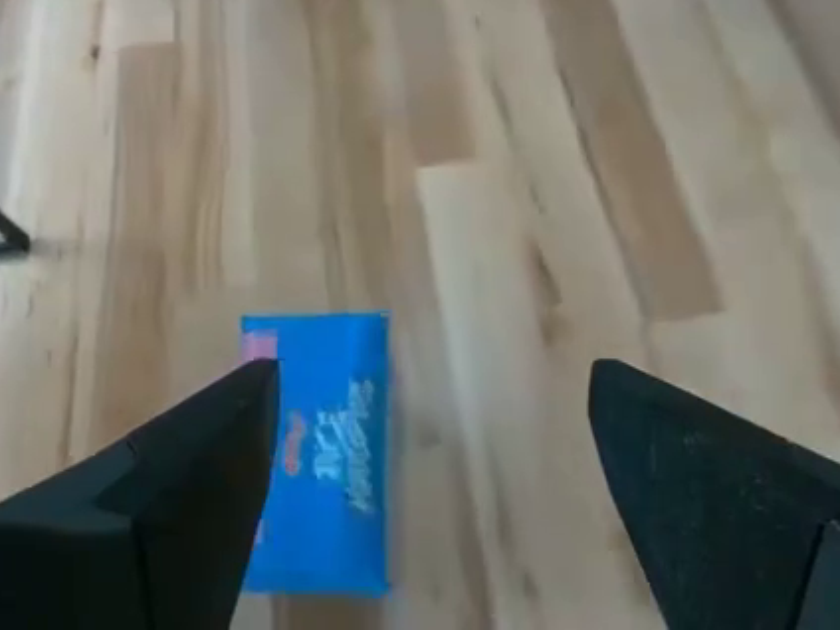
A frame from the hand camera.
the blue cereal box at (x=321, y=531) up/down from approach axis (gripper frame): Down: 0.053 m.
the blue cereal box at (x=321, y=531) along-axis distance ahead of gripper: 0.026 m.
